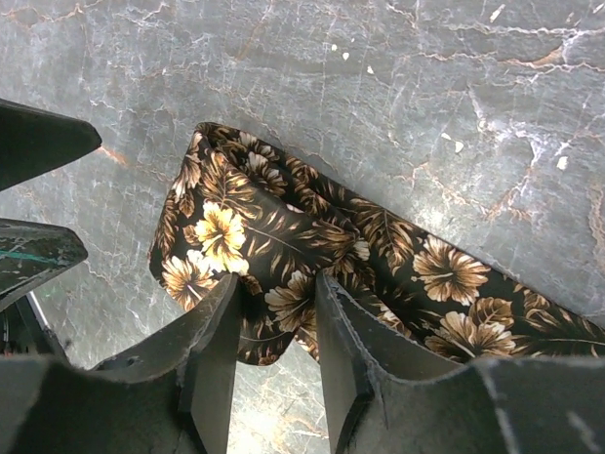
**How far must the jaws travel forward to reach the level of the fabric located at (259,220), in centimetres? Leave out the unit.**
1.2

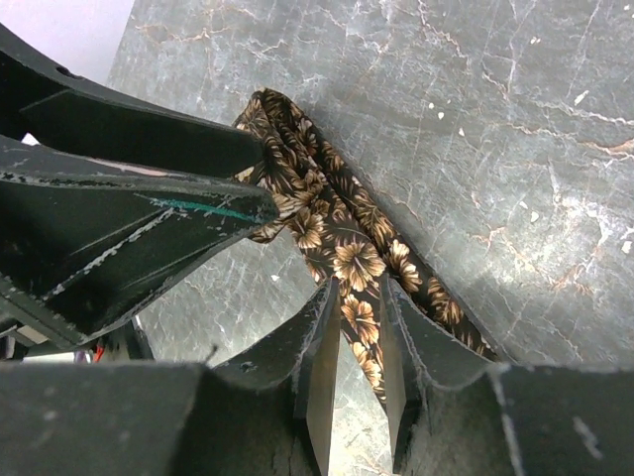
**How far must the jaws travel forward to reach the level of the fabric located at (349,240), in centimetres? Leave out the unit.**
4.5

